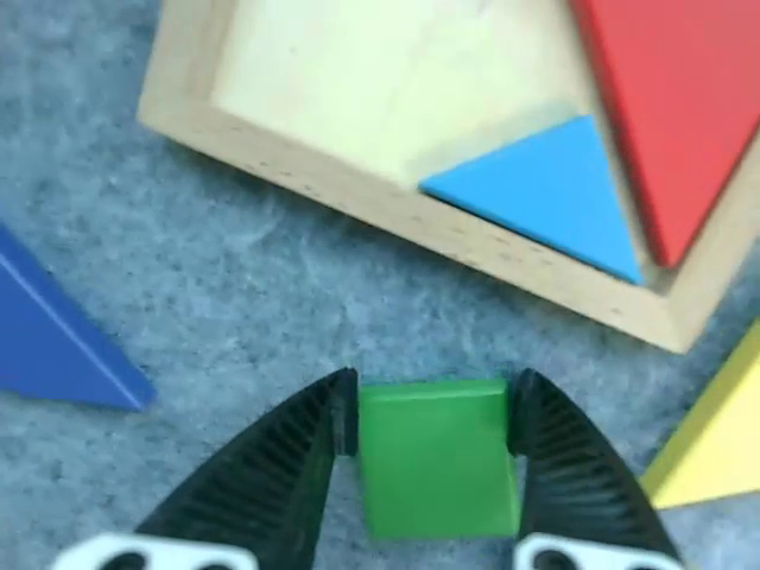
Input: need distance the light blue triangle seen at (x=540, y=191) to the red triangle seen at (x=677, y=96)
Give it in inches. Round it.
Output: 1
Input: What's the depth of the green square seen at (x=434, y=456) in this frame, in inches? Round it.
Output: 5
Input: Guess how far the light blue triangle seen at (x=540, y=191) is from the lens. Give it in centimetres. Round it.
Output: 10
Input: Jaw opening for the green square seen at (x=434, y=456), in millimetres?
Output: 33
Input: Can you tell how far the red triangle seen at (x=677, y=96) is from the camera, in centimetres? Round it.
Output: 9
